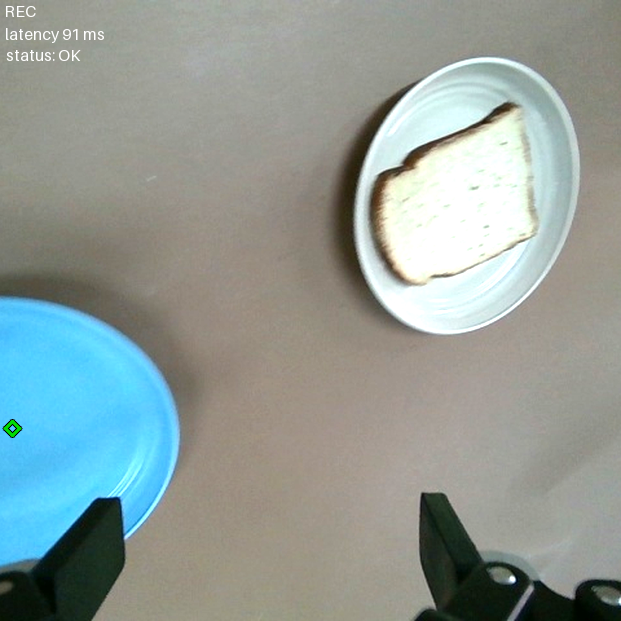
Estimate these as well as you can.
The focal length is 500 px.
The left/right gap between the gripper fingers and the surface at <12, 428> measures 17.1 centimetres left.
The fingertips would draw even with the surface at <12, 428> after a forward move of 14.0 centimetres.
